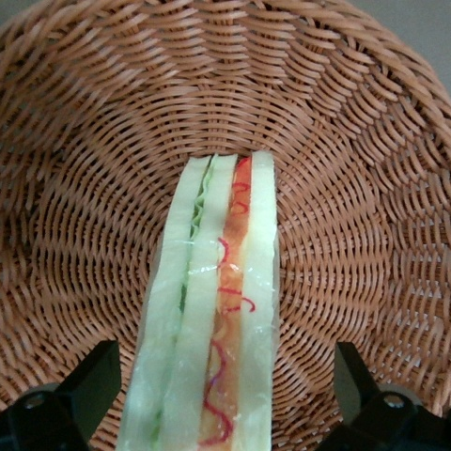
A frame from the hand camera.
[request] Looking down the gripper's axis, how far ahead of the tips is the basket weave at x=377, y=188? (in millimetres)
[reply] About 64 millimetres.
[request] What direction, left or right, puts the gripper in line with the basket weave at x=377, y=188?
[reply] Right.
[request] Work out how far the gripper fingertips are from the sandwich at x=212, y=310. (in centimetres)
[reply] About 3 centimetres.
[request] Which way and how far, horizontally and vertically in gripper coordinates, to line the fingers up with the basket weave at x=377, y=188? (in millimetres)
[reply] Right by 84 millimetres, up by 68 millimetres.
